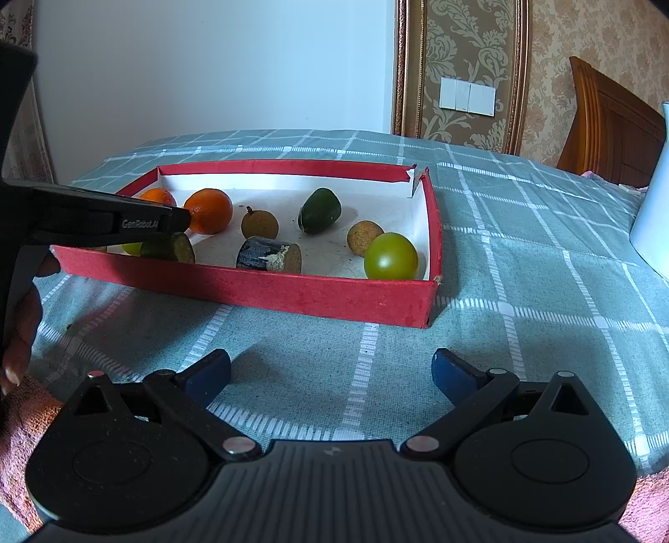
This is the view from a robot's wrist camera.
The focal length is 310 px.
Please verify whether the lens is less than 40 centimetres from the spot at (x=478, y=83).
Nope.
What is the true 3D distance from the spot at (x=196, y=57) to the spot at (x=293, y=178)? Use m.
0.715 metres.
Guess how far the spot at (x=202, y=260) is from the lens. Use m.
0.223 metres.
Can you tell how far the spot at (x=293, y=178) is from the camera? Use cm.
31.5 centimetres.
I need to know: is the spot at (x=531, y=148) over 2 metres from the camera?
Nope.
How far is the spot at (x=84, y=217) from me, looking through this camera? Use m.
0.095 metres.
